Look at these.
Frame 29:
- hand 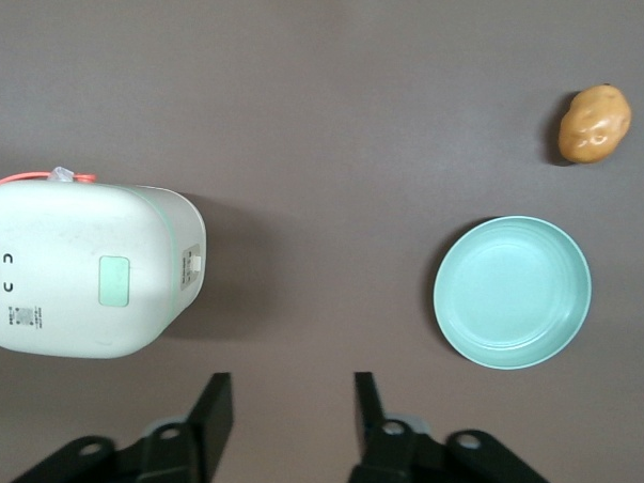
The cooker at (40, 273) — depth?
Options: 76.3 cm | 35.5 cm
35.5 cm
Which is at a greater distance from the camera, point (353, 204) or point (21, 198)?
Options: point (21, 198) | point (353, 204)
point (353, 204)
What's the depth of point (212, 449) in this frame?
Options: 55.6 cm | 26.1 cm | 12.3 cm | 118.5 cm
12.3 cm
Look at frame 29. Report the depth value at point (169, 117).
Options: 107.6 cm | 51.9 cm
51.9 cm
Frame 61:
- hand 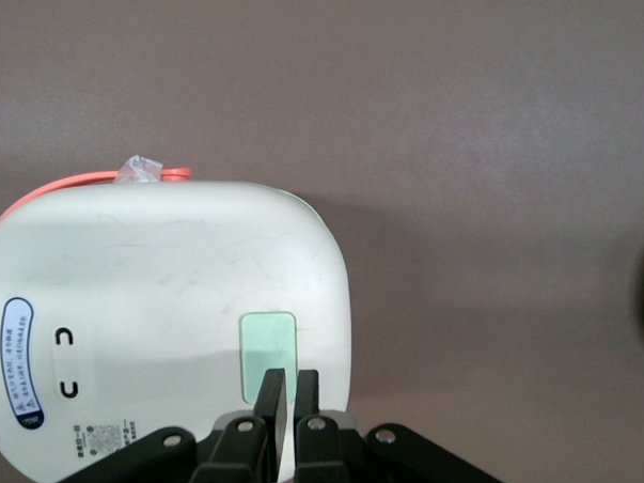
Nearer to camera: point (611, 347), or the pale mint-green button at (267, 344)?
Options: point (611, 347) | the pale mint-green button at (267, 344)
the pale mint-green button at (267, 344)
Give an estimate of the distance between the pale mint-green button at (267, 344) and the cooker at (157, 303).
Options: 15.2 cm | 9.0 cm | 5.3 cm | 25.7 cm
5.3 cm
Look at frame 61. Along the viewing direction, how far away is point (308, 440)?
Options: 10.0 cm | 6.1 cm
10.0 cm
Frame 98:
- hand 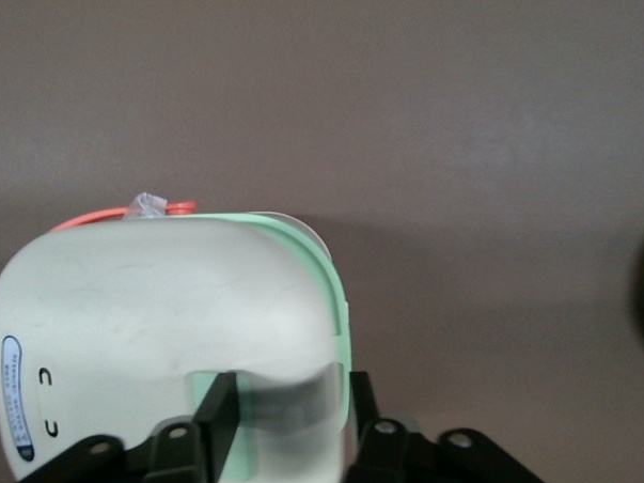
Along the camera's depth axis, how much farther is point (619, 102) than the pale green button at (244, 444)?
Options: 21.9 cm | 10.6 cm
21.9 cm
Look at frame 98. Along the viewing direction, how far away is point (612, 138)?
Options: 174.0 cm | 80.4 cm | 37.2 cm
37.2 cm
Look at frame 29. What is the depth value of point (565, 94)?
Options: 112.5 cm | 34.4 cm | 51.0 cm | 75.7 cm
51.0 cm
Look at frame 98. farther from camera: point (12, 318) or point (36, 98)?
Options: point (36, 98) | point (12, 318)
point (36, 98)
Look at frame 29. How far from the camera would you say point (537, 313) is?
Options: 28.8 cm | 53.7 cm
53.7 cm
